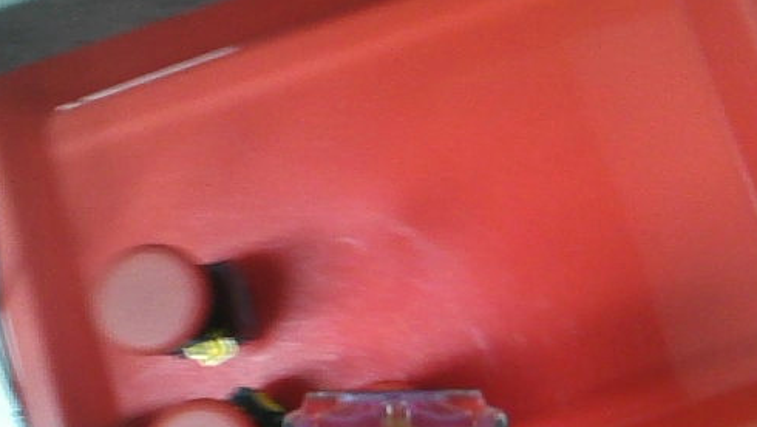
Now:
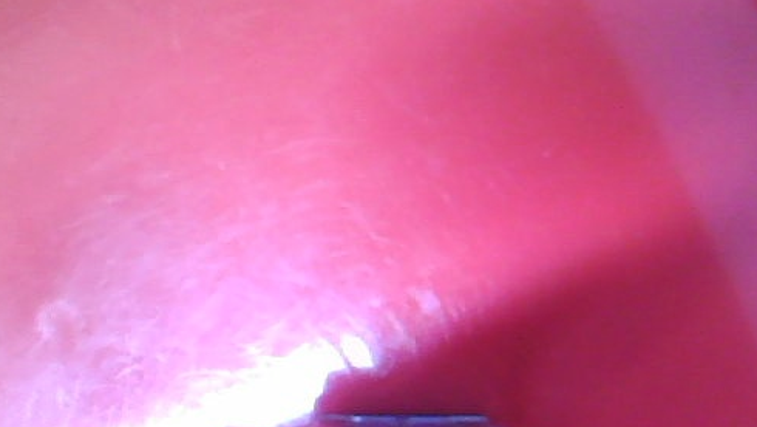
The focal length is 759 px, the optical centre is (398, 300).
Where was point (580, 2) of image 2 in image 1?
[664, 147]
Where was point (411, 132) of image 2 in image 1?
[587, 186]
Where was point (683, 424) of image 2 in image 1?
[685, 324]
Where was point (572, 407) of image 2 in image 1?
[639, 310]
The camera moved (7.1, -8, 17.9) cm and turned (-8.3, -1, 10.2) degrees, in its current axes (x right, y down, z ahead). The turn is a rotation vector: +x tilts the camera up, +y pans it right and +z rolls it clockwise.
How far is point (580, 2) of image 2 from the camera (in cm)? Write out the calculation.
In image 1: (664, 147)
Lens distortion: small
Without the rotation = (664, 147) rotated by (8.3, 1, -10.2) degrees = (648, -22)
Disparity in x = 648 - 580 = 68 px
Pixels from centre = 648 - 398 = 250 px
Depth = (focal length * move right - pixels from centre * move ahead) / disparity = (759 * 7.1 - 250 * 17.9) / 68 = (5388.9 - 4475) / 68 = 913.9 / 68 = 13.4 cm
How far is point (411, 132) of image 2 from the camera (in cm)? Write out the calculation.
In image 1: (587, 186)
Lens distortion: small
Without the rotation = (587, 186) rotated by (8.3, 1, -10.2) degrees = (574, 35)
Disparity in x = 574 - 411 = 163 px
Pixels from centre = 574 - 398 = 176 px
Depth = (focal length * move right - pixels from centre * move ahead) / disparity = (759 * 7.1 - 176 * 17.9) / 163 = (5388.9 - 3150.4) / 163 = 2238.5 / 163 = 13.7 cm
